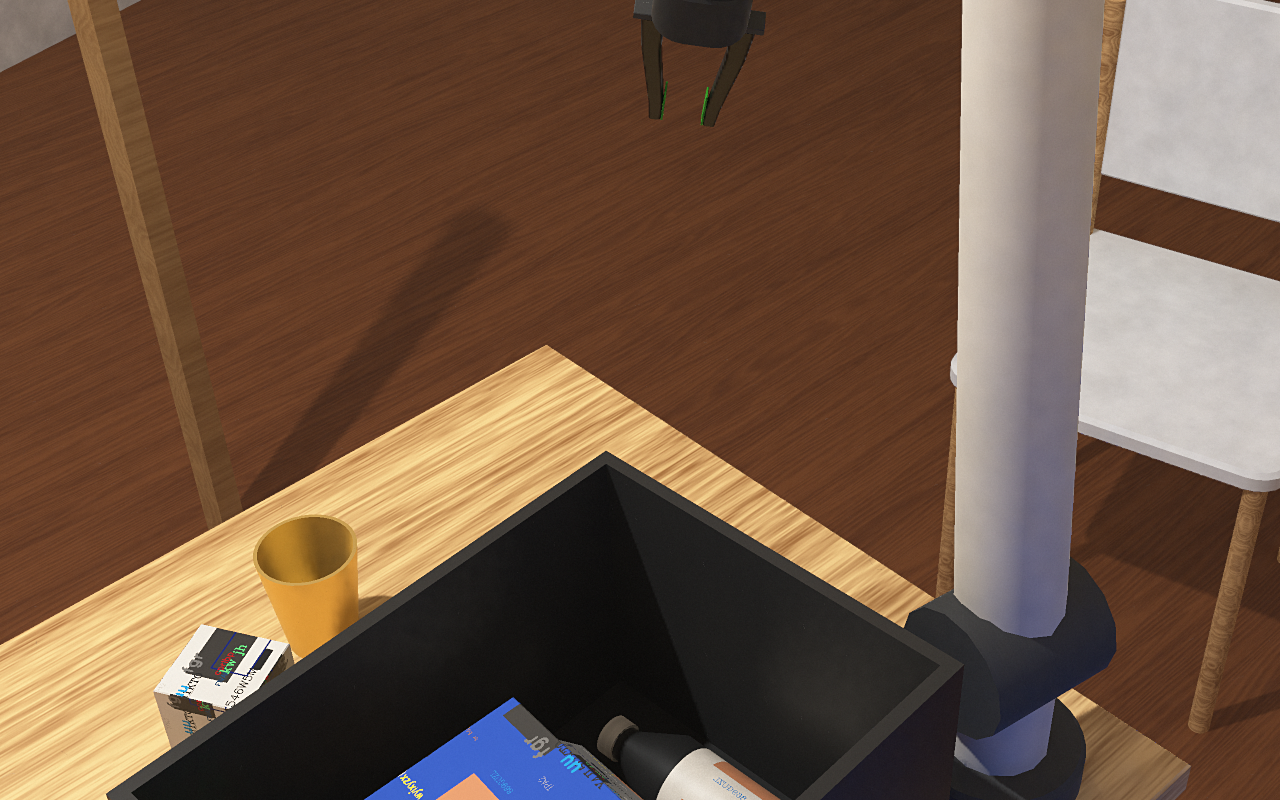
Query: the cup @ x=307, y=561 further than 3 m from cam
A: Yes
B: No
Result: B
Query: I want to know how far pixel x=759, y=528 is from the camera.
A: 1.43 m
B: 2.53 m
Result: A
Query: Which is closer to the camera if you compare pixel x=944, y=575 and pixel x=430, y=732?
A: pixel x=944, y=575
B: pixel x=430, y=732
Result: B
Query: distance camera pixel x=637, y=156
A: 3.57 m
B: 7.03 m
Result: A
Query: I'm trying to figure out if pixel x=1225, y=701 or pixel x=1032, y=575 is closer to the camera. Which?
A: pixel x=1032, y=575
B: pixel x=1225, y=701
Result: A
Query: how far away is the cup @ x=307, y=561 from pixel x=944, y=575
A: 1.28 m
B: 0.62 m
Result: A
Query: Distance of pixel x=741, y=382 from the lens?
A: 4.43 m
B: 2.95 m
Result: B
